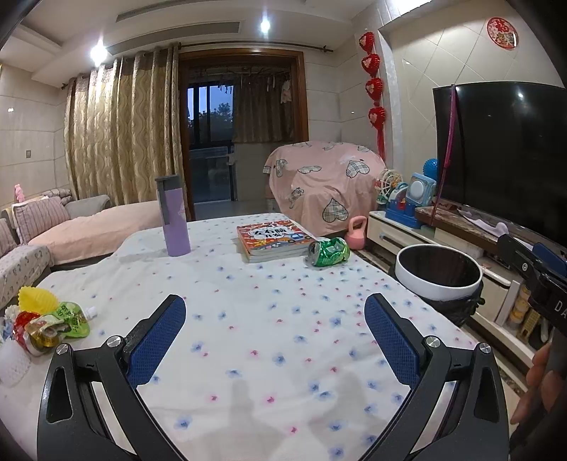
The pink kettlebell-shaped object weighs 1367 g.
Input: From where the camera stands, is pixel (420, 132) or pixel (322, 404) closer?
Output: Going with pixel (322, 404).
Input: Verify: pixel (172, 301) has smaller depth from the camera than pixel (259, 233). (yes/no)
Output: Yes
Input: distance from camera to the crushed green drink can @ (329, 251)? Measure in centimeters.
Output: About 44.7 centimetres.
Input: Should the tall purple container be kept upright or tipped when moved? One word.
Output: Upright
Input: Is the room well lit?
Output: Yes, the room is brightly lit, with ceiling lights on.
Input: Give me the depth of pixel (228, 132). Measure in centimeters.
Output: Estimated at 350.7 centimetres.
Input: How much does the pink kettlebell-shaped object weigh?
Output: It weighs 1367 g.
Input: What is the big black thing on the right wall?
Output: It is a large flat-screen television.
